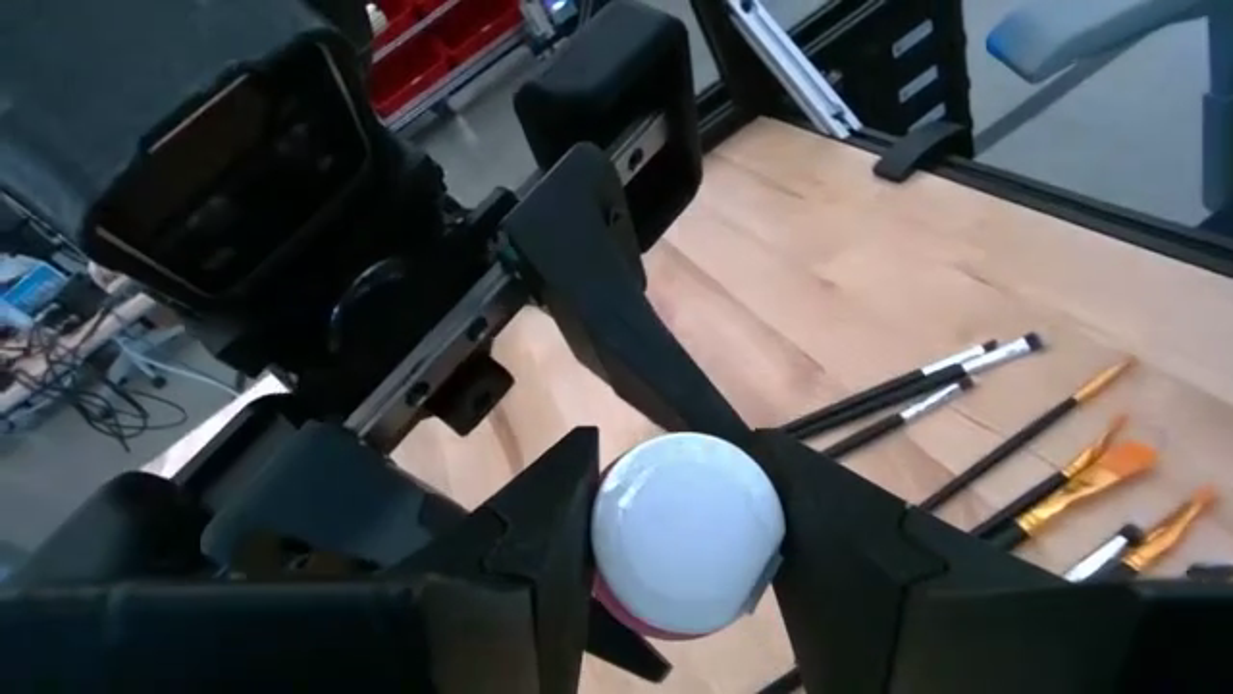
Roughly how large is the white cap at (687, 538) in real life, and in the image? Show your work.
True span ≈ 2.7 cm
Edges: (687, 434), (687, 635)
Apparent span = 635 - 434 = 201 px
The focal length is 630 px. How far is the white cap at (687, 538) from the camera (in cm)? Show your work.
Depth = focal length · true span / apparent span = 630 · 2.7 / 201 = 8.5 cm
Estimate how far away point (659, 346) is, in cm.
12.5
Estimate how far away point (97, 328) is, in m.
1.587
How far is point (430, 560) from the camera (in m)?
0.063
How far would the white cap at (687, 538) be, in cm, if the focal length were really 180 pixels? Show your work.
Depth = focal length · true span / apparent span = 180 · 2.7 / 201 = 2.4 cm
